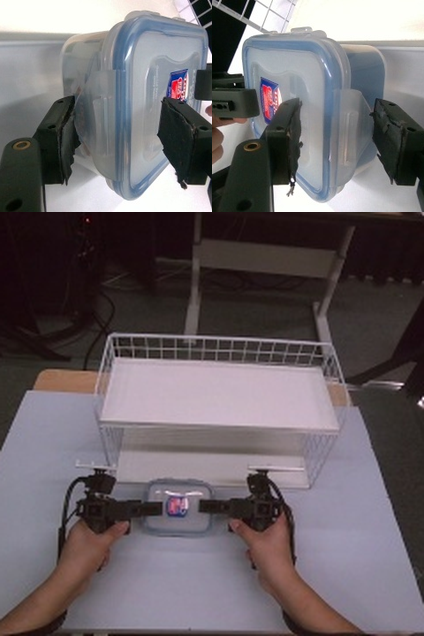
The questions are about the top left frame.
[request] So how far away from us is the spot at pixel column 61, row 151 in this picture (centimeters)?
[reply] About 7.4 cm.
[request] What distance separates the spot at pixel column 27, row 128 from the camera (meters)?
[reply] About 0.115 m.
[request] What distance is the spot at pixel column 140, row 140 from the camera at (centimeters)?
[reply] About 10.2 cm.
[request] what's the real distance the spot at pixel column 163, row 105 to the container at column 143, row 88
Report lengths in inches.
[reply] About 0.5 in.
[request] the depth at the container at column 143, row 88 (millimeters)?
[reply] About 97 mm.
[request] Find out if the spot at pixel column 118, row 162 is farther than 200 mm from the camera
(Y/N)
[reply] N.
